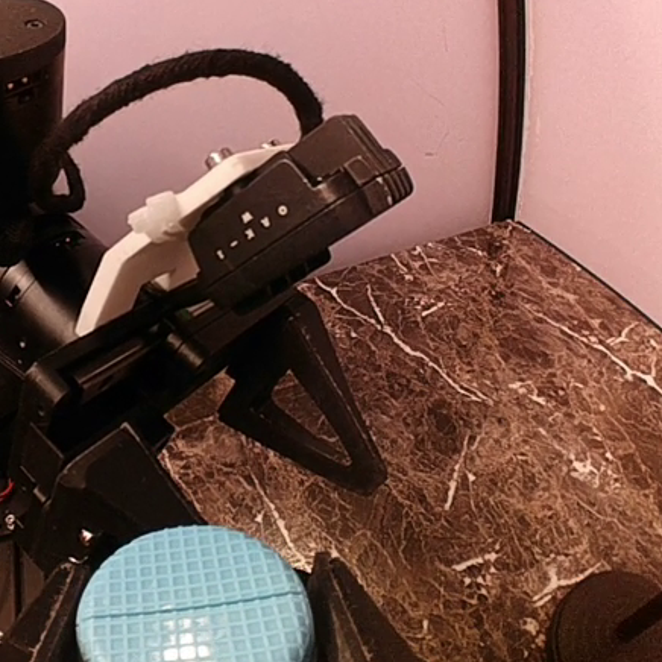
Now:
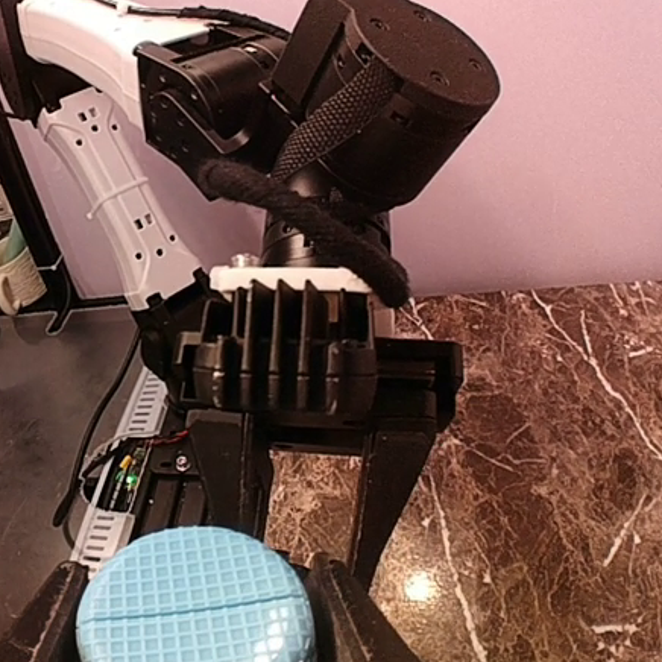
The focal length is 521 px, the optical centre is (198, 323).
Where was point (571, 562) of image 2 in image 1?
[412, 515]
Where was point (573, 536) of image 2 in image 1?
[407, 492]
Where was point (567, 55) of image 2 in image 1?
[312, 53]
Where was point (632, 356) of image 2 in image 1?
[425, 314]
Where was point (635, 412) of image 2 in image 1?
[439, 364]
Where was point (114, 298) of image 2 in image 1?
out of view
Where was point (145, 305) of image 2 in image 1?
out of view
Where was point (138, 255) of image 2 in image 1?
out of view
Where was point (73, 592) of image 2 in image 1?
on the gripper
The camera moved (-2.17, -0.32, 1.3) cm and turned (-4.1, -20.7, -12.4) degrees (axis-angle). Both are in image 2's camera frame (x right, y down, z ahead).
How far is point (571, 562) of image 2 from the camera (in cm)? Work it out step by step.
In image 1: (412, 515)
Lens distortion: too large to triangulate
Depth by eye ≈ 30.0 cm
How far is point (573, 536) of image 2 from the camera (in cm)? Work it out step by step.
In image 1: (407, 492)
Lens distortion: too large to triangulate
Depth by eye ≈ 31.6 cm
